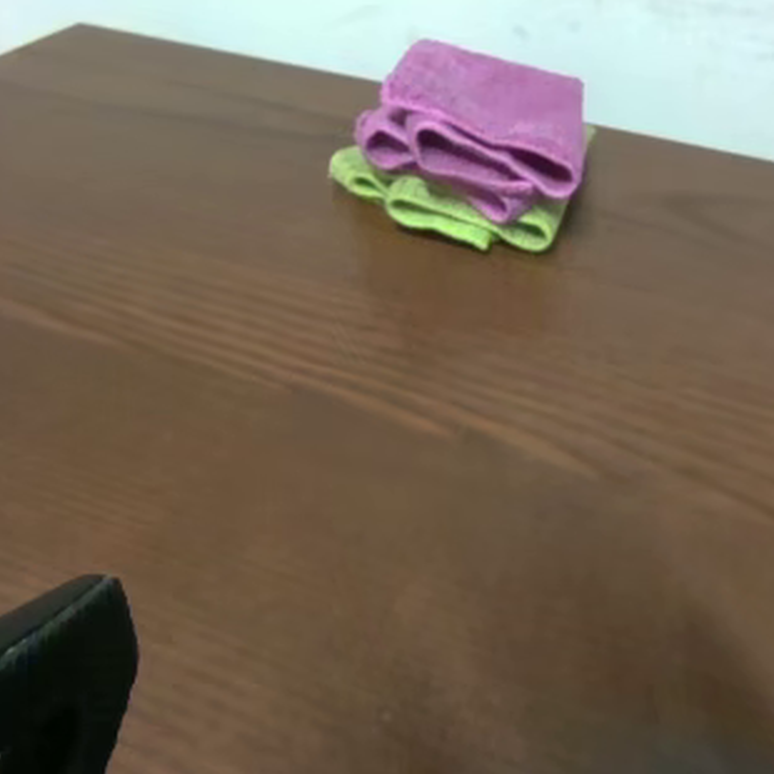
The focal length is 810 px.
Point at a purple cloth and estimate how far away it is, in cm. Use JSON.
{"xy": [478, 126], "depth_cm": 42.2}
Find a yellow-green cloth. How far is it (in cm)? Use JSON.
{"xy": [423, 205], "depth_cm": 44.1}
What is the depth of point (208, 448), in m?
0.32
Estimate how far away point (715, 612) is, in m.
0.28
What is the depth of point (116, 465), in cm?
31.0
